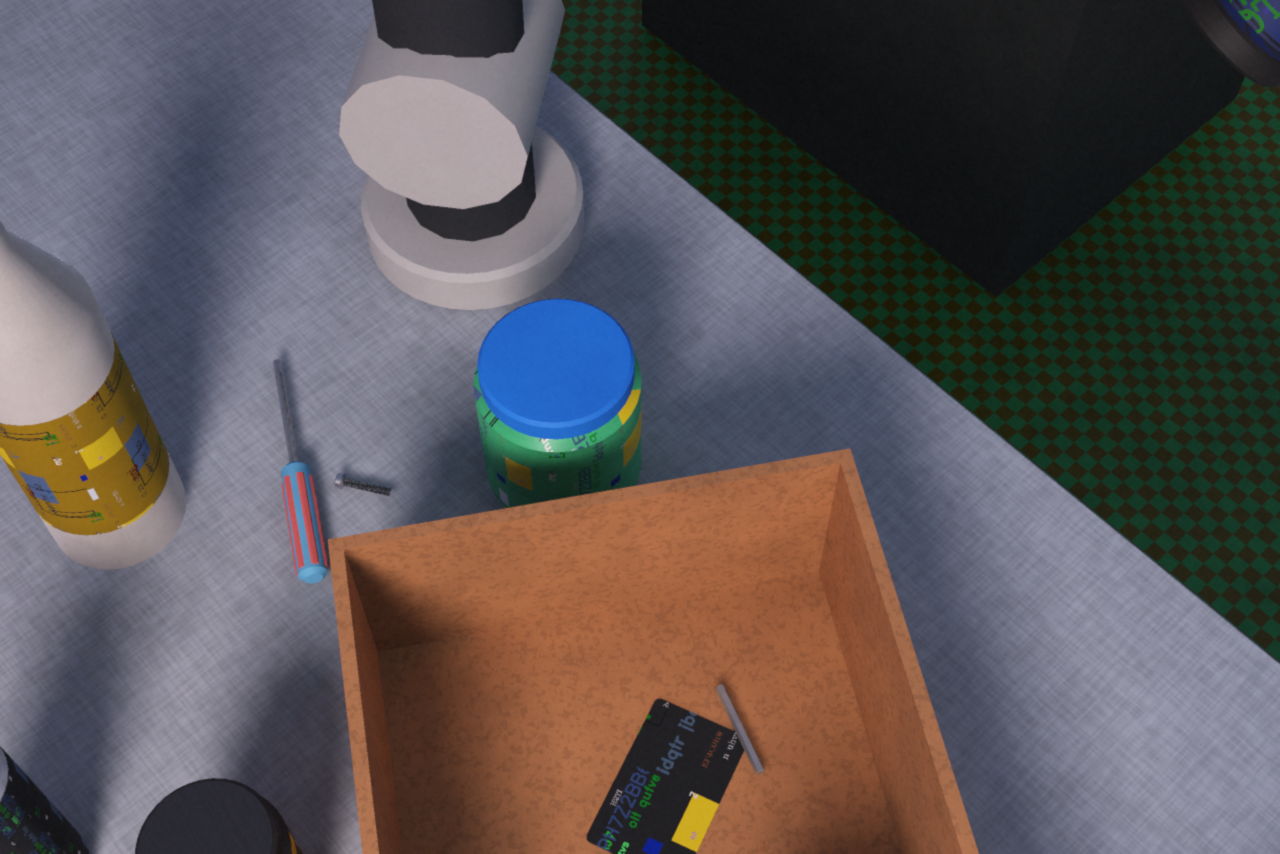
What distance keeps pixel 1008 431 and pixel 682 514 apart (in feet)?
3.894

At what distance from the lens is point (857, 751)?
2.771ft

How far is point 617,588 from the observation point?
34.22 inches

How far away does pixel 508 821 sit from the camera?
825 mm

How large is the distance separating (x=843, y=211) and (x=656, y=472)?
4.050ft

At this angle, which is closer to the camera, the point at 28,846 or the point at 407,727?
the point at 28,846

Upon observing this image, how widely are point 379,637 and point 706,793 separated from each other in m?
0.191

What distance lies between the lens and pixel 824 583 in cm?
89.1

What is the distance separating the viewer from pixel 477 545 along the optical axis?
799mm

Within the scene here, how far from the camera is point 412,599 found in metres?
0.833

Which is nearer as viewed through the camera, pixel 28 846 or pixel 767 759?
pixel 28 846

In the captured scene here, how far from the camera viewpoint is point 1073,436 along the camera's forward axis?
1922 millimetres

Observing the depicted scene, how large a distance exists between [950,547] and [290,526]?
37.1 cm

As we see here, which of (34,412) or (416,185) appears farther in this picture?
(416,185)

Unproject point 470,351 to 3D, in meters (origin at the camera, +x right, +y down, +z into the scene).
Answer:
(-0.103, -0.046, 0.985)

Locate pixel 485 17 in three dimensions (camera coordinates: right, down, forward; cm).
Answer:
(-8.0, -21.3, 84.2)

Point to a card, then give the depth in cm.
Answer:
(667, 784), 83.4 cm

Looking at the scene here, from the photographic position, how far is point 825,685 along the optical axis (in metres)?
0.865
